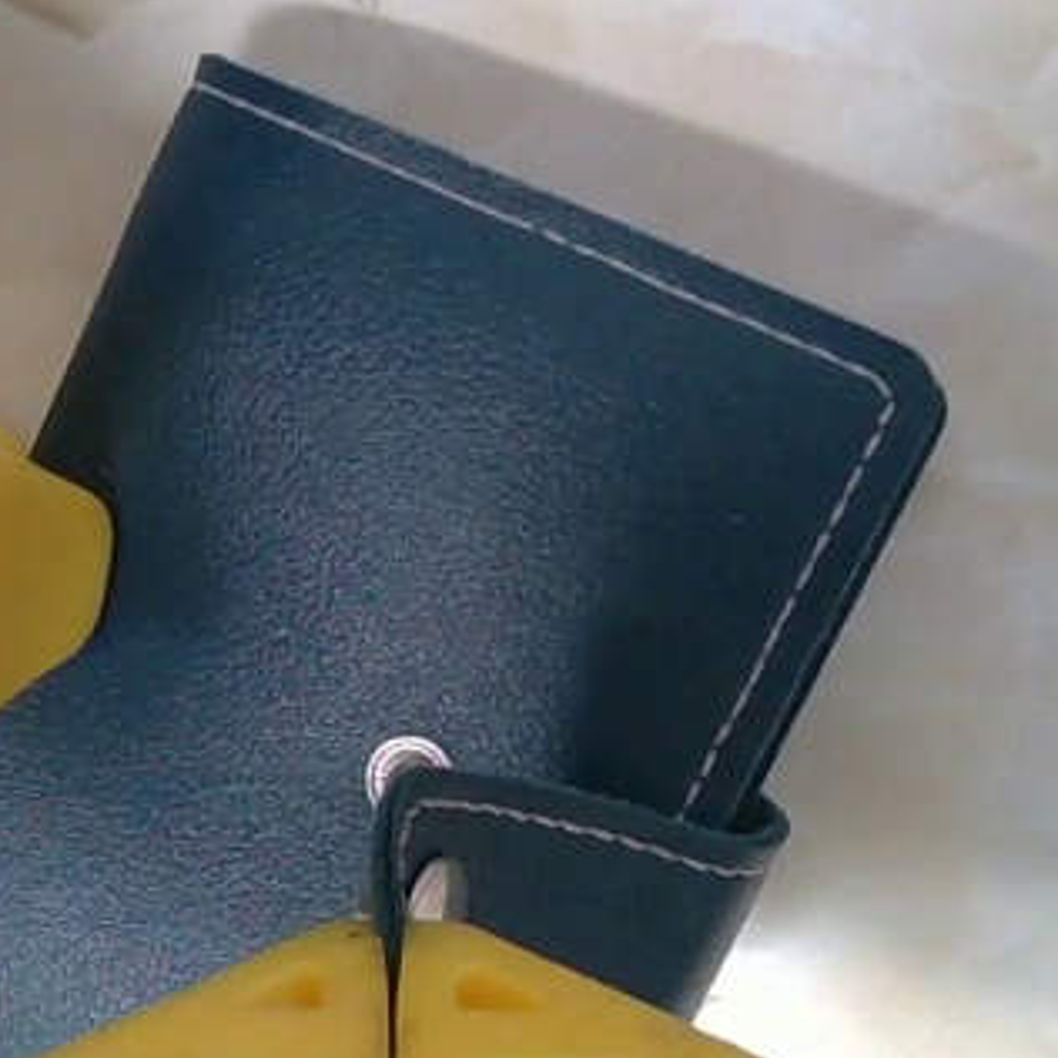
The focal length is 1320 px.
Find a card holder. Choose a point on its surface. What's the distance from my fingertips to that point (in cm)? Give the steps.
Where the fingertips would meet: at (397, 994), depth ≈ 9.3 cm
Card holder: at (490, 483), depth ≈ 12.1 cm
Ahead = object depth - fingertip depth = 12.1 - 9.3 = 2.8 cm
Right of the fingertips ≈ 0.9 cm
Down from the fingertips ≈ -3.6 cm
Distance = √(ahead² + right² + down²) = √(2.8² + 0.9² + (-3.6)²) = 4.6 cm
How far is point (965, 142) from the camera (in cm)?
11.9
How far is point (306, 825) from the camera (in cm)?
12.7
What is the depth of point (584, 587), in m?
0.119
